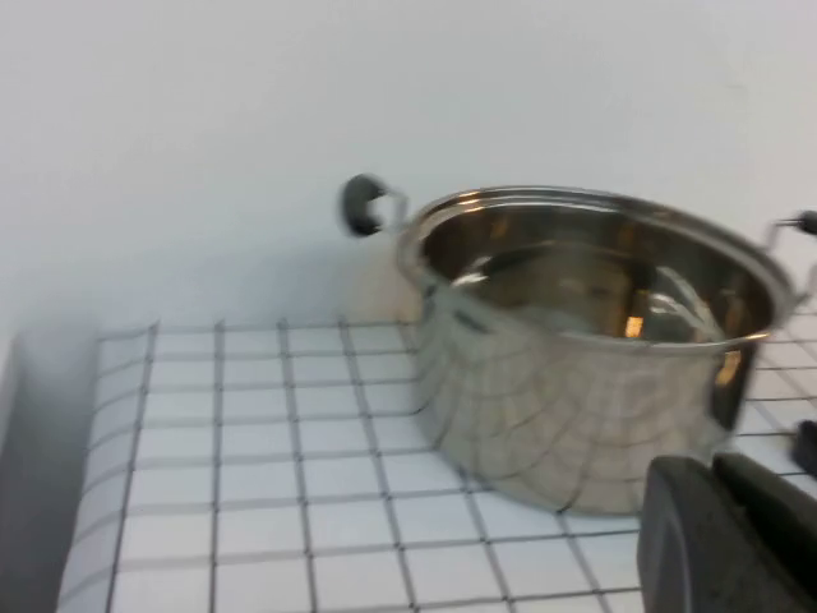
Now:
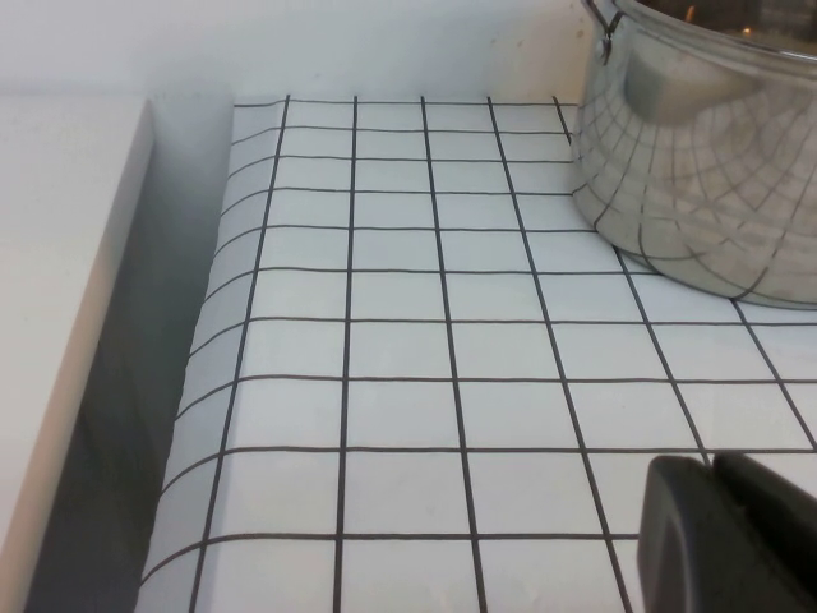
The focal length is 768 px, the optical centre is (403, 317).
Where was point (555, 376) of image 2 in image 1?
[408, 602]
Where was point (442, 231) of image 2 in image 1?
[302, 460]
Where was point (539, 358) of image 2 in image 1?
[393, 586]
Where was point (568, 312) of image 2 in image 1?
[419, 533]
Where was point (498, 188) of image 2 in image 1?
[352, 410]
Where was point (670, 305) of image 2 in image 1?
[506, 521]
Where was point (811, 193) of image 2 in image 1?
[600, 429]
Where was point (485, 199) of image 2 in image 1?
[341, 423]
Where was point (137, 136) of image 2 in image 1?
[4, 374]
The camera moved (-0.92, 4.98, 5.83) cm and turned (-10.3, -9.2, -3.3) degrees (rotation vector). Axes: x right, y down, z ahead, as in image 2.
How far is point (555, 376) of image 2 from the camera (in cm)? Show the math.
In image 1: (408, 602)
Lens distortion: small
Corrected for the turn = (408, 602) rotated by (10.3, 9.2, 3.3) degrees = (517, 459)
Parallax in y = 459 - 376 = 83 px
Pixels from centre = 459 - 317 = 142 px
Depth = (focal length * move down - pixels from centre * move ahead) / parallax = (768 * 4.98 - 142 * 5.83) / 83 = (3824.64 - 827.86) / 83 = 2996.78 / 83 = 36.1 cm
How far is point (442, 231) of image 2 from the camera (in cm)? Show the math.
In image 1: (302, 460)
Lens distortion: small
Corrected for the turn = (302, 460) rotated by (10.3, 9.2, 3.3) degrees = (423, 317)
Parallax in y = 317 - 231 = 86 px
Pixels from centre = 317 - 317 = 0 px
Depth = (focal length * move down - pixels from centre * move ahead) / parallax = (768 * 4.98 - 0 * 5.83) / 86 = (3824.64 - 0) / 86 = 3824.64 / 86 = 44.5 cm
